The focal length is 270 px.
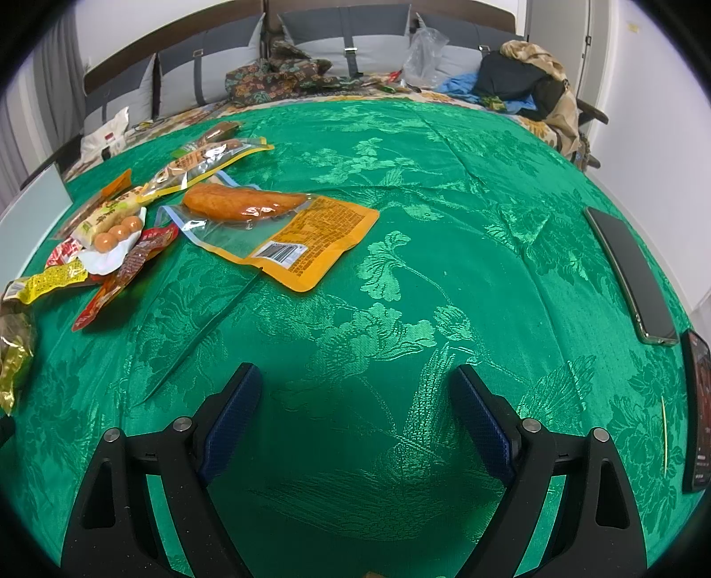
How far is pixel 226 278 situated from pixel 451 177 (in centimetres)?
20.9

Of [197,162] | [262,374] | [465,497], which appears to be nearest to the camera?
[465,497]

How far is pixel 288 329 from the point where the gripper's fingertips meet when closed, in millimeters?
38

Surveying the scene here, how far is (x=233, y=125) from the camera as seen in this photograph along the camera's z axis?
311mm

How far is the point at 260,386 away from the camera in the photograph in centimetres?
11.2

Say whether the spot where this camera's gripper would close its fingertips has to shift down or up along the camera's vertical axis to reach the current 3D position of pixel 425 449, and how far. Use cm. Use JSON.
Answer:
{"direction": "down", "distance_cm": 2.7}

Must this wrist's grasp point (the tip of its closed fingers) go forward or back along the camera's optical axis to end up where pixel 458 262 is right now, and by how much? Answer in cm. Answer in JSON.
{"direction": "forward", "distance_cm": 3.0}

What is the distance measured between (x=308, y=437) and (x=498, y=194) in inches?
9.39

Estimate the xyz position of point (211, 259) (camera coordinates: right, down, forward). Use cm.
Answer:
(-9.2, -2.3, 16.4)

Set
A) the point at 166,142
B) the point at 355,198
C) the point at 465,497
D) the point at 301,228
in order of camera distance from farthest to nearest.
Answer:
the point at 166,142, the point at 355,198, the point at 301,228, the point at 465,497

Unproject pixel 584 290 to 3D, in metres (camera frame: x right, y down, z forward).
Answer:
(0.167, -0.003, 0.144)

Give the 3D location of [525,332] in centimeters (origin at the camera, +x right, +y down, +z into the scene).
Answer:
(9.5, 2.1, 12.8)

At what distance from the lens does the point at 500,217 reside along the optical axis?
0.619 feet

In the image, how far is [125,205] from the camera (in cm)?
18.8

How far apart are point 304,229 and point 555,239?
0.637 feet

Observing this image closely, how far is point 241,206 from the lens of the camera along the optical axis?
17.4 centimetres

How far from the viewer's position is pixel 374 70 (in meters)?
0.85

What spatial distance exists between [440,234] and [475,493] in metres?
0.15

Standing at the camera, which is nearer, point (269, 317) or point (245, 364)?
point (245, 364)

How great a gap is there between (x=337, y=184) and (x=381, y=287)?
0.11 meters

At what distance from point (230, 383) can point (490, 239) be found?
0.18 meters

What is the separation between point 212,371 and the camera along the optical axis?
11.9cm

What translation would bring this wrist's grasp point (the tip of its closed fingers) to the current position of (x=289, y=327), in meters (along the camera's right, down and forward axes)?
(-0.032, -0.020, 0.005)

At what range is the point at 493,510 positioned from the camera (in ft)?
0.25

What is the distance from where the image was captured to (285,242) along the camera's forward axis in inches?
6.05

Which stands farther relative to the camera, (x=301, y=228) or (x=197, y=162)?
(x=197, y=162)

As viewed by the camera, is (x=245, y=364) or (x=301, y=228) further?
(x=301, y=228)
